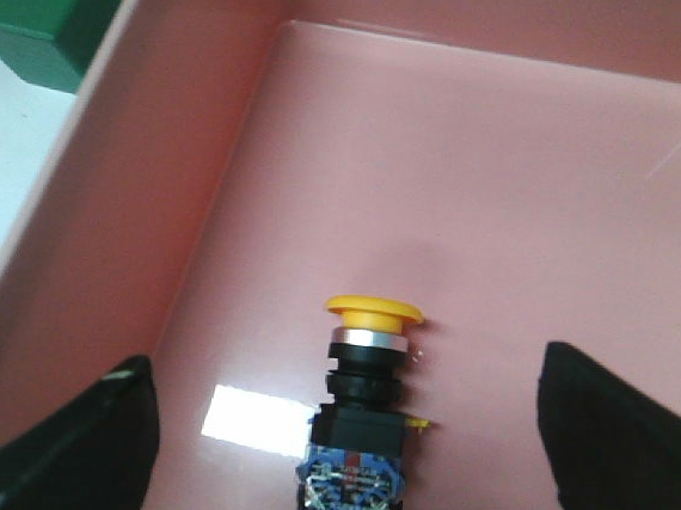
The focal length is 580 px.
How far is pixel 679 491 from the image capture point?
0.073 m

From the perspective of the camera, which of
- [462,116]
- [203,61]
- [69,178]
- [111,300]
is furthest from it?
[462,116]

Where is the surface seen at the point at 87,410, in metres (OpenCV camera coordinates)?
(-0.039, 0.024, 0.092)

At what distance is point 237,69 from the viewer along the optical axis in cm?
25.7

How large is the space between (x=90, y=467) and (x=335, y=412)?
114 mm

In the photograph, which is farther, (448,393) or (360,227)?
(360,227)

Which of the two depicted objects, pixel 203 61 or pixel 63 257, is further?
pixel 203 61

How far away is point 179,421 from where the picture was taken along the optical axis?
226 mm

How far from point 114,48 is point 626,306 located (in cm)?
20.4

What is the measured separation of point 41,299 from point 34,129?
0.483 ft

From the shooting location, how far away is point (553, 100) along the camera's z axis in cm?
25.8

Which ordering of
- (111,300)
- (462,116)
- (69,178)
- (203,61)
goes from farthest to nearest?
1. (462,116)
2. (203,61)
3. (111,300)
4. (69,178)

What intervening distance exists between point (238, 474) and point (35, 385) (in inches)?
3.06

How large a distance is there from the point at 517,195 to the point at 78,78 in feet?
0.679

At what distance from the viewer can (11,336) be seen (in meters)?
0.167

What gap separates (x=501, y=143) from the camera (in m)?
0.253

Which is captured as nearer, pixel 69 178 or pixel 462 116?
pixel 69 178

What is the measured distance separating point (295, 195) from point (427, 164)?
59mm

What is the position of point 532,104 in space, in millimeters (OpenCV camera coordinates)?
(85, -67, 258)

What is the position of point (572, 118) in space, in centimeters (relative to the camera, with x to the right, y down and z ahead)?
(10.2, -6.0, 25.4)

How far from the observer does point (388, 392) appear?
20.1 cm

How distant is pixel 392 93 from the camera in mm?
265

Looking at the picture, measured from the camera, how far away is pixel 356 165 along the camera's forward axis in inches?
10.03
